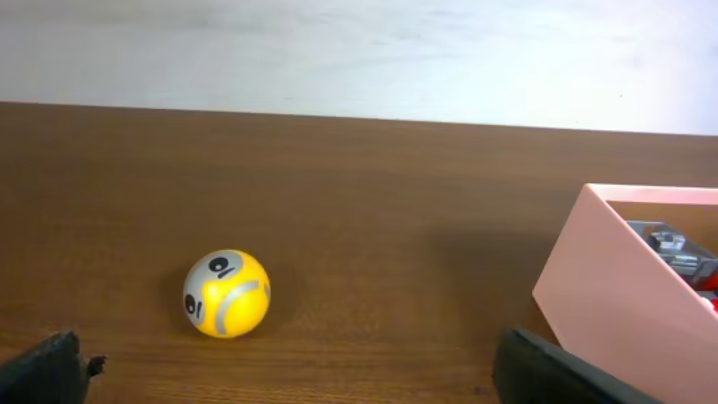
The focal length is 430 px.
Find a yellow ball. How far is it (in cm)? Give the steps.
Location: (227, 285)
Edges: (226, 250), (226, 338)
Span in the image = 338 - 250 = 88 px
True span ≈ 5.7 cm
Distance = focal length · true span / span in the image = 430 · 5.7 / 88 = 27.9 cm
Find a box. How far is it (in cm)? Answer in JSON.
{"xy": [628, 316], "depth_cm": 23.8}
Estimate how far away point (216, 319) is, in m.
0.275
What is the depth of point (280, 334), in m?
0.303
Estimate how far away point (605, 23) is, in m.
0.533
